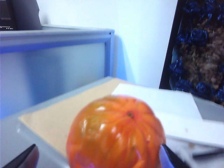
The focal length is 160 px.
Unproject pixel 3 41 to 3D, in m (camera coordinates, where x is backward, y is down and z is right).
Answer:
(-0.372, -0.099, -0.258)

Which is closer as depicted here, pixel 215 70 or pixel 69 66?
pixel 215 70

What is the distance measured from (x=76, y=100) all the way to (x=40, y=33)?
0.27m

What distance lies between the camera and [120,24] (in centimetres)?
71.9

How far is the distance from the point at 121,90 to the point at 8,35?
0.30m

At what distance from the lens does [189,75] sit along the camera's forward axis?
0.47m

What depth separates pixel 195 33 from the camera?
471mm

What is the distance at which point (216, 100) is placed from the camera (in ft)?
1.40

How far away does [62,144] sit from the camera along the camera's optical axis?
0.581 ft

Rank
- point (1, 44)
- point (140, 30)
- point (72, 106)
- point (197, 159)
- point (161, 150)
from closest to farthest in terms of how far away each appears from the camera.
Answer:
point (161, 150)
point (197, 159)
point (72, 106)
point (1, 44)
point (140, 30)

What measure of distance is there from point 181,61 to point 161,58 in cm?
17.0

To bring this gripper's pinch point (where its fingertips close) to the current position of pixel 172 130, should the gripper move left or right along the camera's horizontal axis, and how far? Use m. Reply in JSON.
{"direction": "right", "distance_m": 0.084}

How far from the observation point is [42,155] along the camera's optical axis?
9.2 cm

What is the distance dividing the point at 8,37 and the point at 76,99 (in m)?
0.25

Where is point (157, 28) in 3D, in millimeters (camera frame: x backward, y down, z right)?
(-632, -216, 173)

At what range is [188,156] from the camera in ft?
0.54

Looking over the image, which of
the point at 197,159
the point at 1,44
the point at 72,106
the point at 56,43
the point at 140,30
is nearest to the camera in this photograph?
the point at 197,159

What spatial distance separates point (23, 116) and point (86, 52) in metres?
0.42

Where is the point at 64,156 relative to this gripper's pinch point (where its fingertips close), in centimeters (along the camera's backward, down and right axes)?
(-6.7, 3.7, -4.1)

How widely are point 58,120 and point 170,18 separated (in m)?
0.56

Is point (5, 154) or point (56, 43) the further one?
point (56, 43)

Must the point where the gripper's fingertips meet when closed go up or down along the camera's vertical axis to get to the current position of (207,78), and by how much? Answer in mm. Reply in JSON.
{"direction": "up", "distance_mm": 52}

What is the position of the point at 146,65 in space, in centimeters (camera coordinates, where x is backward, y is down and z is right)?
(-70.1, -8.0, 14.3)

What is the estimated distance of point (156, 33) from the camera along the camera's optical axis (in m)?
0.64

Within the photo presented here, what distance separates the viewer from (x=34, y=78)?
0.47 metres

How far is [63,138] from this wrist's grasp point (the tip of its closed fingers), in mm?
107

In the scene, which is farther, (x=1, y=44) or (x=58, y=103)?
(x=1, y=44)
